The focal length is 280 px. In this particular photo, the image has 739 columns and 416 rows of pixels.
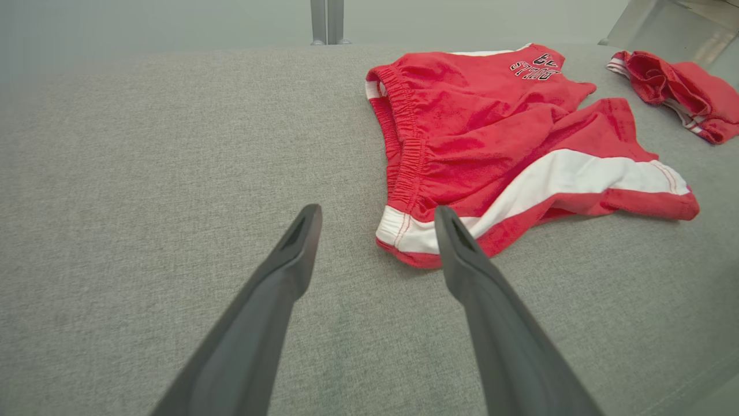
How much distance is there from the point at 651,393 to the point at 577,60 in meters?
0.468

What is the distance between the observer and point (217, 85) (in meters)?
0.295

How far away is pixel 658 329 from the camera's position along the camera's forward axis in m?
0.193

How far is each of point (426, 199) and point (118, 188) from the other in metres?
0.228

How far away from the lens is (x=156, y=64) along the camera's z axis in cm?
32.4

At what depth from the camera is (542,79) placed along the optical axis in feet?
1.057

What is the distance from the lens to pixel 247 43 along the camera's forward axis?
635 mm

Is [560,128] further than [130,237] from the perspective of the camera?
Yes

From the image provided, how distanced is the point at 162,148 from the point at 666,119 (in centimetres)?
57.8

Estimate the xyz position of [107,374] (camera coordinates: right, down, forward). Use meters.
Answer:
(-0.141, 0.095, 0.141)

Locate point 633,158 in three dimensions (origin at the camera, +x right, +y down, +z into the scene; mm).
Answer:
(257, -38, 263)

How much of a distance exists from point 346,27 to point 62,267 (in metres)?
0.706

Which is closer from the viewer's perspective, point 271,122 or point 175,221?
point 175,221

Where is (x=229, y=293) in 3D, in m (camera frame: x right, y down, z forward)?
(-0.086, 0.059, 0.171)

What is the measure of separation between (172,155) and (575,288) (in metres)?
0.329

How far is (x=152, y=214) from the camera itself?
195mm

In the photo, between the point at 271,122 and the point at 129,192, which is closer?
the point at 129,192

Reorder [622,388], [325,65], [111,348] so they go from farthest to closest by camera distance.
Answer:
1. [325,65]
2. [622,388]
3. [111,348]

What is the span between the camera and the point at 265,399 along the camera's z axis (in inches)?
2.46

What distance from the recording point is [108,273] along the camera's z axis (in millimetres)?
169

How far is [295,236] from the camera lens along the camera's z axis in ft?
0.289

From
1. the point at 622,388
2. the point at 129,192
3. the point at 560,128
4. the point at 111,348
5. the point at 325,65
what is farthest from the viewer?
the point at 325,65

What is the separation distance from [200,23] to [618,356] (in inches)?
32.31
